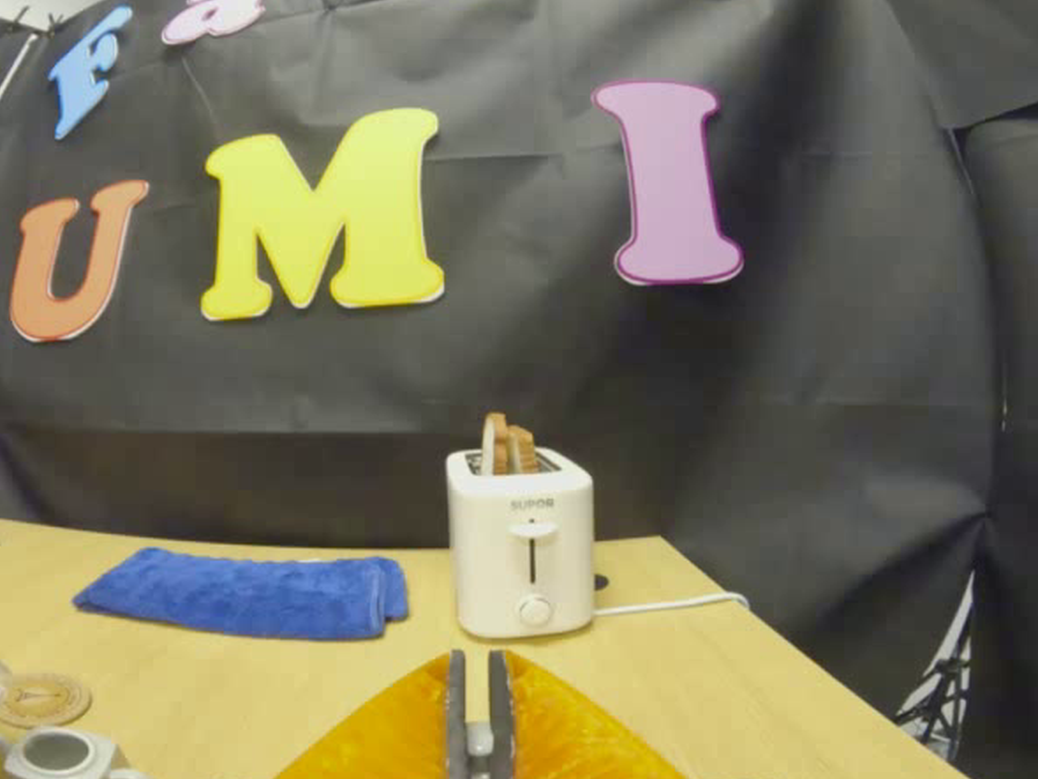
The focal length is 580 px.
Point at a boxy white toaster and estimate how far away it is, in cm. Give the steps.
Position in the image: (520, 517)
Edge pixels: (452, 546), (592, 537)
Size in pixels = √((592 - 452)² + (546 - 537)²) = 140 px
Physical size ≈ 12.6 cm
Depth = focal length × physical size / size in pixels = 580 × 12.6 / 140 = 52.2 cm
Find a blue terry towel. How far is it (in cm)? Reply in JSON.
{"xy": [231, 596], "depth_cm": 58.4}
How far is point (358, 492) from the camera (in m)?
0.785
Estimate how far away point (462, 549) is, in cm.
51.7
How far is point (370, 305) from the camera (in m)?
0.735
